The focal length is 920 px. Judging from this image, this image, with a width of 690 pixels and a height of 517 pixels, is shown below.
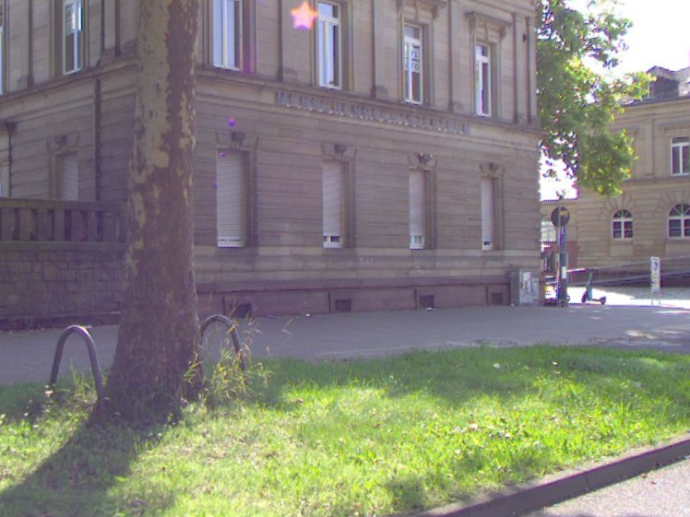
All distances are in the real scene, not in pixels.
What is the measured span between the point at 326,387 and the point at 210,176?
10861 millimetres

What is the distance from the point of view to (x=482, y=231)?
27.5 metres

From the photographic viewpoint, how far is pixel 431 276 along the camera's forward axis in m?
25.4

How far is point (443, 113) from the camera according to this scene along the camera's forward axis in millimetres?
26032

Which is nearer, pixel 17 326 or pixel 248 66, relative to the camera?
pixel 17 326

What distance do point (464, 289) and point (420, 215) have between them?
2545 mm

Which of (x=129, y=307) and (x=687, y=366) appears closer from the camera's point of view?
(x=129, y=307)

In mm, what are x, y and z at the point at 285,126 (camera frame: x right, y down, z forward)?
(-1413, -2943, 21319)

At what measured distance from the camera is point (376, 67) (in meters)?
24.1

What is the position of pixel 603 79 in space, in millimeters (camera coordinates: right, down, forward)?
(10278, -7005, 39383)

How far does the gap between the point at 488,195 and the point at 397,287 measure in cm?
550

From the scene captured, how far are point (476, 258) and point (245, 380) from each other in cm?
1934

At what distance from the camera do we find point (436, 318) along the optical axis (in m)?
20.9

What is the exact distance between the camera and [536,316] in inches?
873

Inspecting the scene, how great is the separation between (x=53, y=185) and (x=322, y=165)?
21.1 ft

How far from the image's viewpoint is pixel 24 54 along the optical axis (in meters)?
21.1

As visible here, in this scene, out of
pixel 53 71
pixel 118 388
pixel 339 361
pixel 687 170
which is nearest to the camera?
pixel 118 388

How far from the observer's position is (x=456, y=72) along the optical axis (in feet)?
87.6

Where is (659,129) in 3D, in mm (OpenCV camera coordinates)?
(17657, -7158, 56137)

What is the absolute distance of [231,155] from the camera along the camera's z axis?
806 inches

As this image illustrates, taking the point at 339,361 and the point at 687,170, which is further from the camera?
the point at 687,170

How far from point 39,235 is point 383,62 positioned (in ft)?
36.4

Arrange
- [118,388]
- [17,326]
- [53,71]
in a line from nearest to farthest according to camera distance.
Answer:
[118,388] < [17,326] < [53,71]
